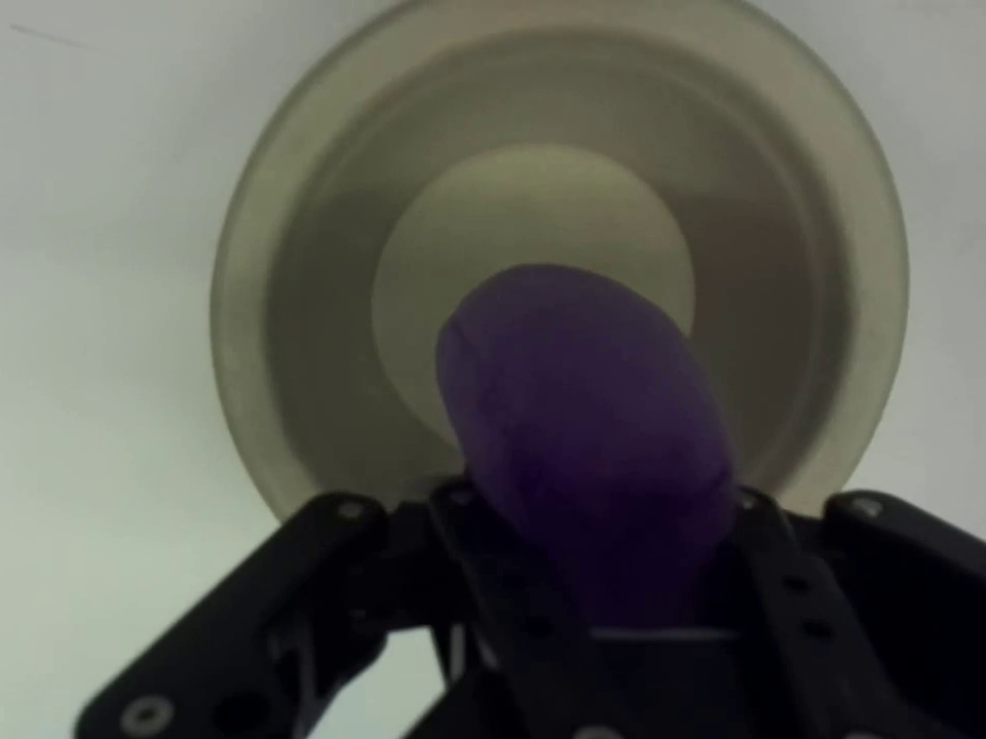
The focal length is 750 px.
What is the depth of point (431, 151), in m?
0.188
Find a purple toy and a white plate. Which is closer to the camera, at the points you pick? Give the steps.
Purple toy: pixel (578, 381), depth ≈ 13.0 cm
White plate: pixel (244, 309), depth ≈ 17.5 cm
Compare the depths: 13.0 < 17.5
Closer: purple toy
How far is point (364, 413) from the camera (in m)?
0.207
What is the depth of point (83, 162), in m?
0.200
